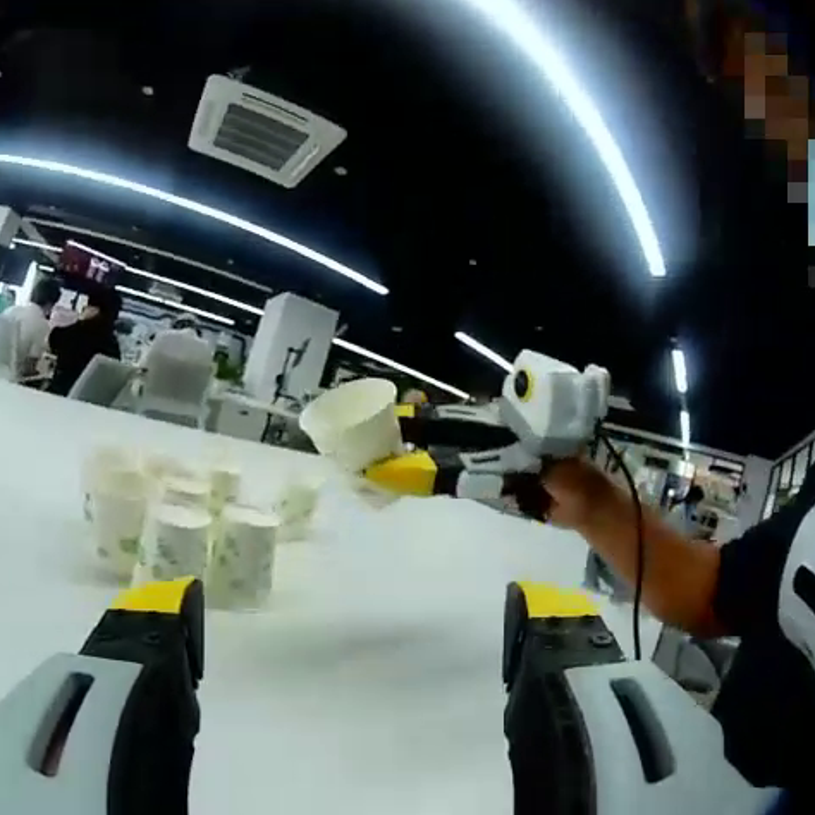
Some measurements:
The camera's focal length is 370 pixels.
I'm about to grab the white paper cup at (353, 427). How wide is it?
Around 0.060 m across.
Which sits closer to the camera, the ceiling air-conditioning cassette at (250, 128) or the white paper cup at (353, 427), in this frame?
The nearer one is the white paper cup.
